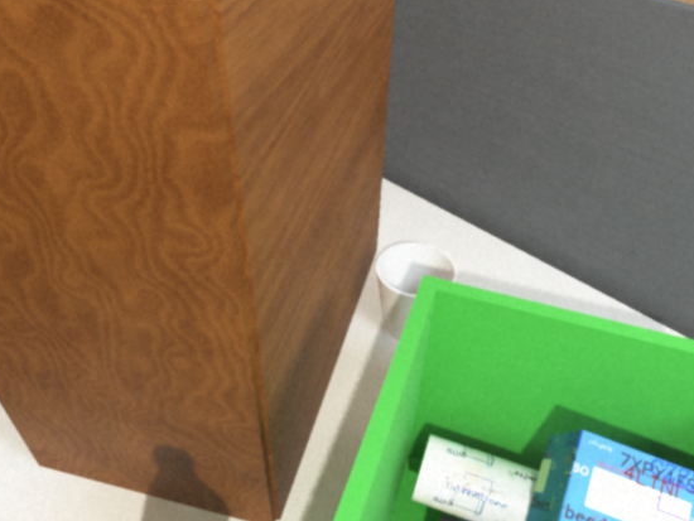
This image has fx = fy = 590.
Is the gap between the camera and the bottle at (480, 490) smaller than 20 cm?
no
What is the distance between the camera and the cup at (406, 278)? Give it in cm. Round it. Digits only.
68
Estimate the true distance between the cup at (406, 278) and the spot at pixel (121, 153). Give it in cm. Round it. Digits only.
44
Compute the depth of the spot at pixel (403, 25) in camera coordinates. Give it in cm. Round it. Digits only.
76
I'd like the distance from the camera to the spot at pixel (515, 152). Give it in cm. Round it. Digits only.
74
What's the range from the camera to the spot at pixel (245, 466)? Give it in cm. Round it. Digits only.
44
